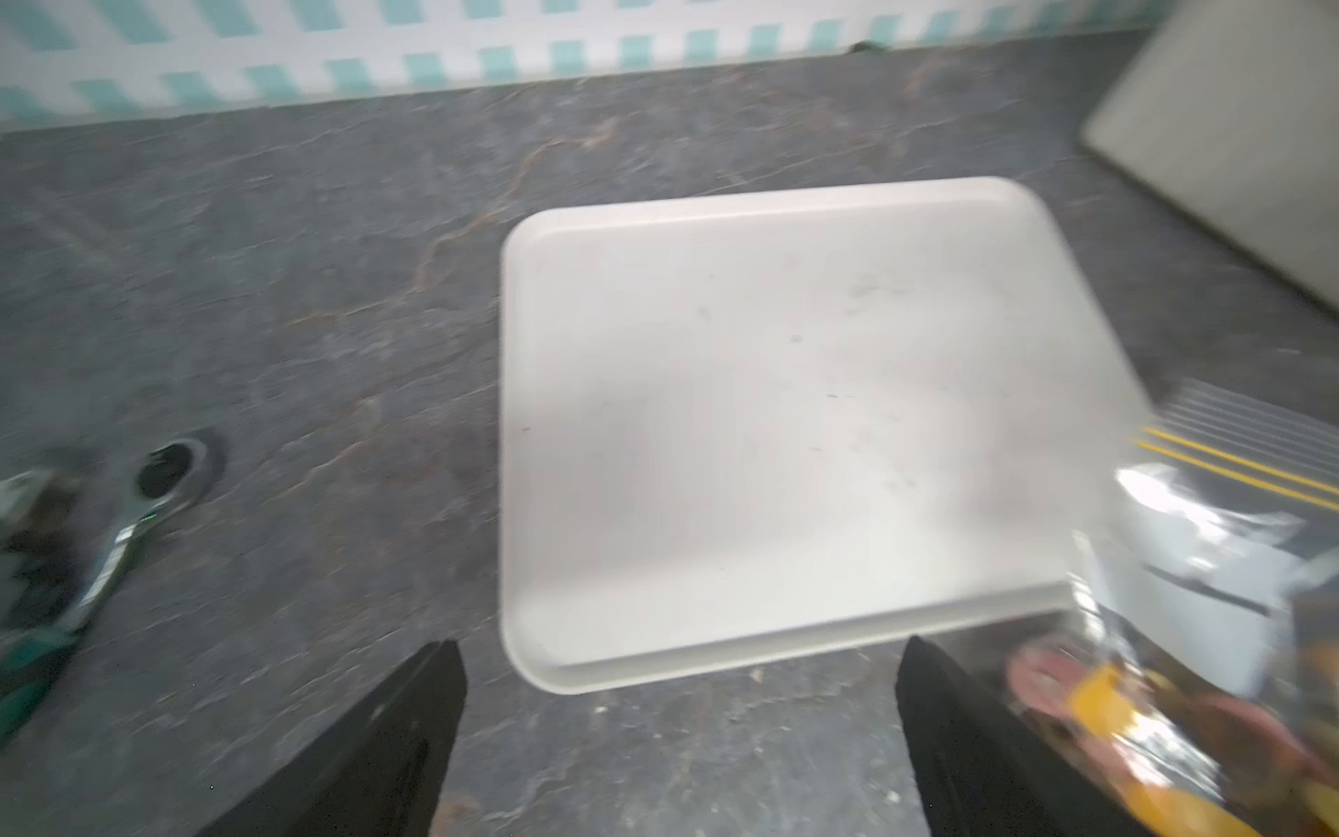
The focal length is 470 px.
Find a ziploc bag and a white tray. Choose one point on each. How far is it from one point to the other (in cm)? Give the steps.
Ziploc bag: pixel (1183, 687), depth: about 18.1 cm
White tray: pixel (825, 408), depth: about 28.2 cm
Difference across the image: about 14.7 cm
Depth difference = 28.2 - 18.1 = 10.1 cm
Total distance = sqrt(difference across the image^2 + depth difference^2) = sqrt(14.7^2 + 10.1^2) = 17.8 cm
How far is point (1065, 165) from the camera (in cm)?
37.5
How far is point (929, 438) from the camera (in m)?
0.277
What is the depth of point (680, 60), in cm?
43.5
